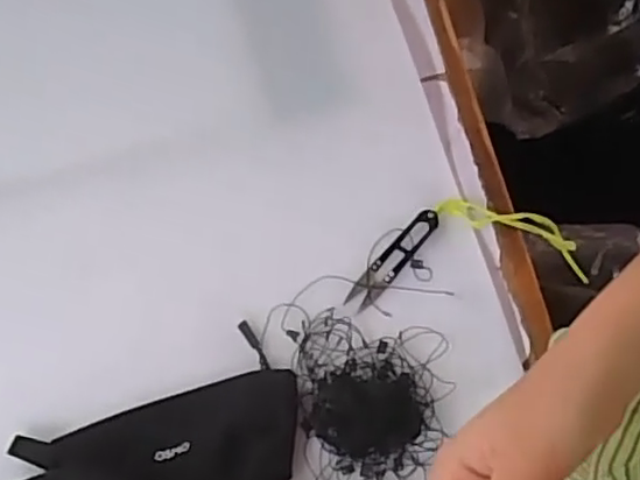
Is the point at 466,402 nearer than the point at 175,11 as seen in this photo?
Yes

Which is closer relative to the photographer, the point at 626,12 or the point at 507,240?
the point at 507,240

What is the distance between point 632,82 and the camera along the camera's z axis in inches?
44.69

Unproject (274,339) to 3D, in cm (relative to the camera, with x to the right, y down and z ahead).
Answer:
(-3.5, 8.0, 60.2)

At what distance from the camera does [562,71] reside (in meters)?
1.107

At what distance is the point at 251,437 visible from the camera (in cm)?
56.0

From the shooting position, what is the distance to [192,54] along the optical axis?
69.8 cm

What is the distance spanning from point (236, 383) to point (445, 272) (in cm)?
18.7

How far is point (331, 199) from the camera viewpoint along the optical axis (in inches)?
27.39

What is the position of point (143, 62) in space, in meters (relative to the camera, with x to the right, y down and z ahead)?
(-0.159, -0.162, 0.709)

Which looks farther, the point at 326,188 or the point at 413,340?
the point at 326,188

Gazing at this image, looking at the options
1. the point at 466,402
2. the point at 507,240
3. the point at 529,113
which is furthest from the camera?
the point at 529,113

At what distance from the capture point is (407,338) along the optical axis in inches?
23.06

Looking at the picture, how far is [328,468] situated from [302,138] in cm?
29.9

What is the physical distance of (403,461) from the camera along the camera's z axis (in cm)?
56.1

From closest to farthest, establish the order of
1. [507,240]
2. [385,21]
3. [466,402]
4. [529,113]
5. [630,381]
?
[630,381], [466,402], [507,240], [385,21], [529,113]

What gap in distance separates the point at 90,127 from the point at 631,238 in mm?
538

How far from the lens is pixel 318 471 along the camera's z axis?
0.569m

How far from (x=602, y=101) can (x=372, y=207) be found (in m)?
0.646

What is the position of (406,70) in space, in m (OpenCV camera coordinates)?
(0.078, -0.152, 0.673)

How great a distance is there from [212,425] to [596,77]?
84.5cm

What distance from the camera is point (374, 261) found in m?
0.612

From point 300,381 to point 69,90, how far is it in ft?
1.166
